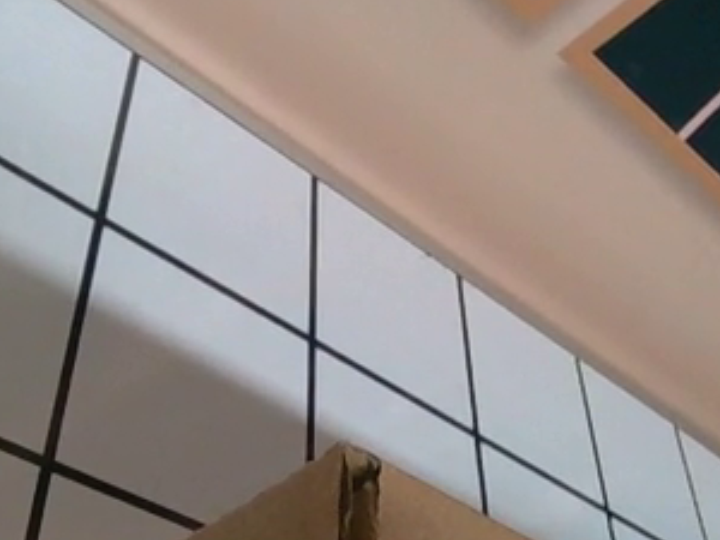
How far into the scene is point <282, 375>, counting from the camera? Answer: 355mm.
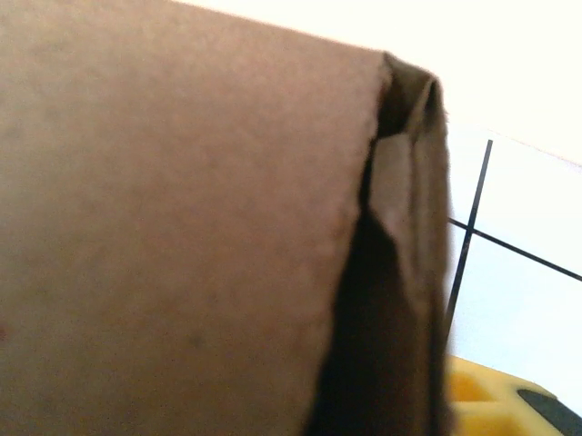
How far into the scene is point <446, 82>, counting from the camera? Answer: 299mm.
